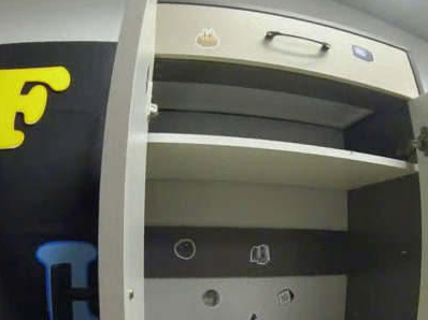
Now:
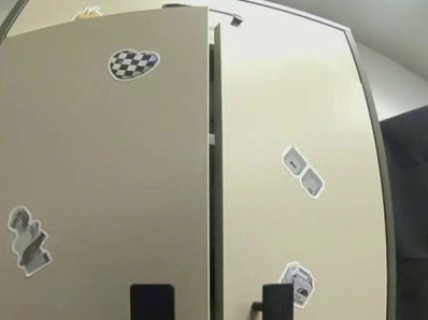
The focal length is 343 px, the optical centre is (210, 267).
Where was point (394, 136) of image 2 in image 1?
out of view
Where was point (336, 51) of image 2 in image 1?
[403, 74]
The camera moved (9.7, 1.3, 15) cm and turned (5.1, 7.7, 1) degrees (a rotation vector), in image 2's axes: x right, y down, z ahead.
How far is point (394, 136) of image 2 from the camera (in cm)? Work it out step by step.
In image 1: out of view, so can't triangulate
Estimated depth ~ 119.9 cm
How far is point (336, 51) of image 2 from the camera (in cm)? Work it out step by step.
In image 1: (403, 74)
Lens distortion: too large to triangulate
Estimated depth ~ 44.0 cm
